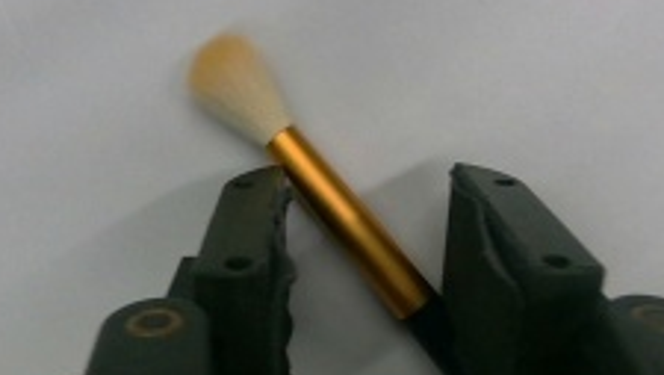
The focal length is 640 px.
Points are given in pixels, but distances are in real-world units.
As the crow flies, the spot at (184, 98) to the spot at (151, 305) is 2 in.
The spot at (249, 202) sits 3 in from the camera.
The spot at (452, 25) is at a depth of 4 in.
The z-distance from the camera to the spot at (184, 98) is 4 in.
The spot at (506, 166) appears at a camera distance of 4 in.
The real-world distance between the spot at (452, 25) and the spot at (506, 166) is approximately 1 in.
The distance from the camera to the spot at (178, 31) is 4 in.
The spot at (364, 181) is at a depth of 4 in.
